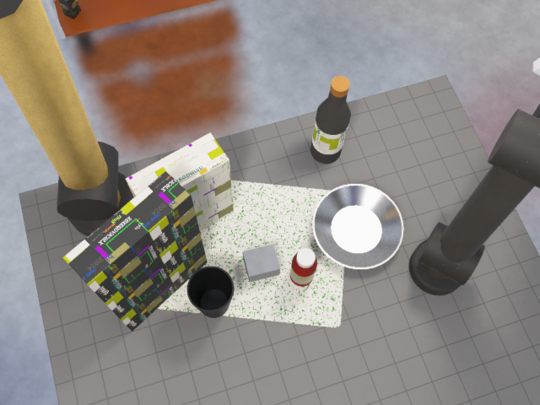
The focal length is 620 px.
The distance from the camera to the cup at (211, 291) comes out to 1093 mm.
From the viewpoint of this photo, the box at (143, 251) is 848 mm away.
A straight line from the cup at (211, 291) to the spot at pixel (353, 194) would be 320 mm long.
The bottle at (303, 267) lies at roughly 1023 mm from the camera.
